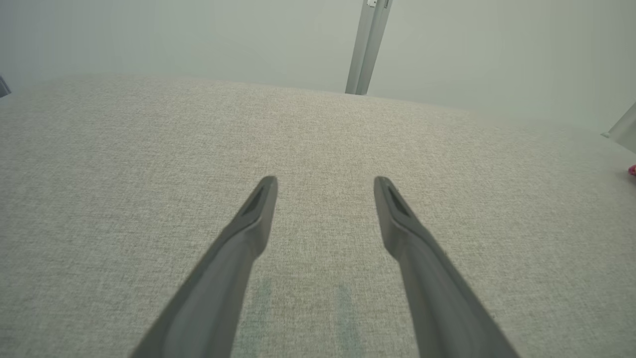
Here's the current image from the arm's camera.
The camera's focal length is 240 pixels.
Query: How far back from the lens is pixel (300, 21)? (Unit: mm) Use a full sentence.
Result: The estimated depth of pixel (300, 21) from the camera is 584 millimeters.
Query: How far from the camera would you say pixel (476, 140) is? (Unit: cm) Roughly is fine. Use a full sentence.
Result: The depth of pixel (476, 140) is 31 centimeters.
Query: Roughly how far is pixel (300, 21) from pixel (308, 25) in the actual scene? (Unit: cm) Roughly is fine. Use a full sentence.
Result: Measured in 3D, the distance from pixel (300, 21) to pixel (308, 25) is 2 centimeters.
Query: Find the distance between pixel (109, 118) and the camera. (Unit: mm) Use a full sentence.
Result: The camera sees pixel (109, 118) at a depth of 247 millimeters.
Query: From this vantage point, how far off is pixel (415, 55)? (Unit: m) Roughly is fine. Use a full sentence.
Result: In this image, the depth of pixel (415, 55) is roughly 0.66 meters.
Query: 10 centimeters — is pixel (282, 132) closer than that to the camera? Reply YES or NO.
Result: NO
